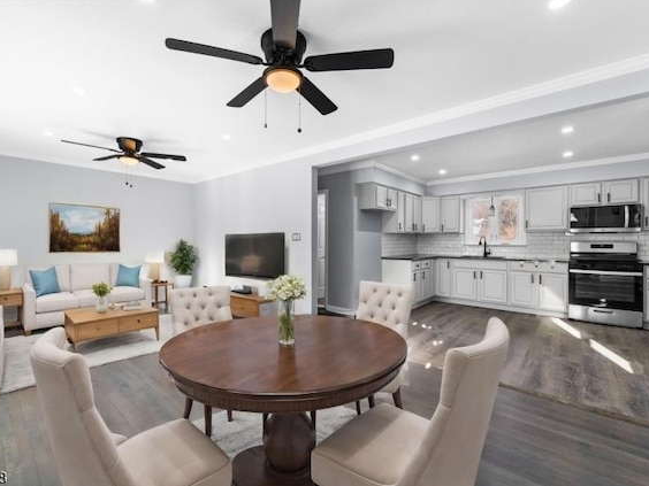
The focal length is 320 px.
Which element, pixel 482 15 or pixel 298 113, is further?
pixel 298 113

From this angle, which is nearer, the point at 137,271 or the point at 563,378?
the point at 563,378

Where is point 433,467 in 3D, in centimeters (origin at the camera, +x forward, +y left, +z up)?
(103, -34, -71)

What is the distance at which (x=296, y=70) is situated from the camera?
2006mm

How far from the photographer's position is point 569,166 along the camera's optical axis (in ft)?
18.3

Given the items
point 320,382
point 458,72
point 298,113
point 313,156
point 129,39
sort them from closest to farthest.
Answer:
point 320,382, point 129,39, point 458,72, point 298,113, point 313,156

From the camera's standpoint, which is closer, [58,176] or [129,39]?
[129,39]

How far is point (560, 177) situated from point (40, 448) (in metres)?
7.35

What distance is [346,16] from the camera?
6.67 feet

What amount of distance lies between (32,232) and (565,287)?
28.8 feet

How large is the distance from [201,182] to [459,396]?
6897mm

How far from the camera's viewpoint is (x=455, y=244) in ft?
23.3

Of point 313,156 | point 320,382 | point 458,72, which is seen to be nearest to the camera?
point 320,382

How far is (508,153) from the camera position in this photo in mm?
4963

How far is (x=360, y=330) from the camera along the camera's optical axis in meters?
2.02

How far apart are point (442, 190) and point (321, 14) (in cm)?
567

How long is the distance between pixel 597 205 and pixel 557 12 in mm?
4579

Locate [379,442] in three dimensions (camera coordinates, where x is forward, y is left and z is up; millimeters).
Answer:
(1355, -224, -836)

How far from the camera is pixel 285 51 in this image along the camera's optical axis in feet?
6.49

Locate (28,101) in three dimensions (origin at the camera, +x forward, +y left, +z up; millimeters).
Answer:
(3112, 2975, 1417)

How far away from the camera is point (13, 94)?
2963 millimetres

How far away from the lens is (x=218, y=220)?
21.1ft

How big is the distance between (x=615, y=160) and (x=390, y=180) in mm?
3425
